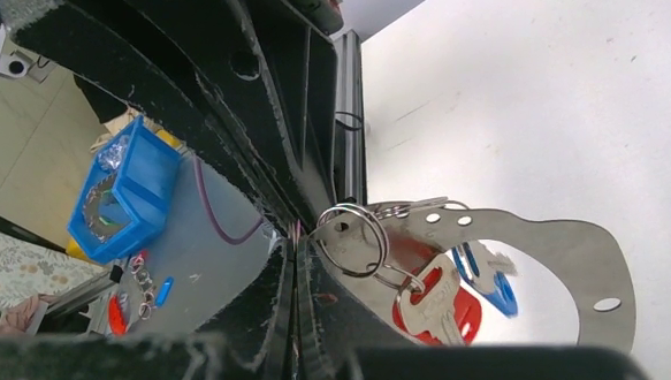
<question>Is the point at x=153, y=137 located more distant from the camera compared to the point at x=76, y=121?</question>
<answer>no</answer>
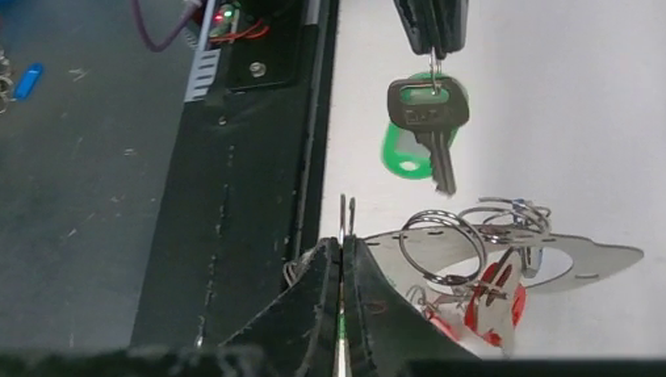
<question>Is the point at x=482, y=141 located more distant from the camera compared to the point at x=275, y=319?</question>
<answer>yes</answer>
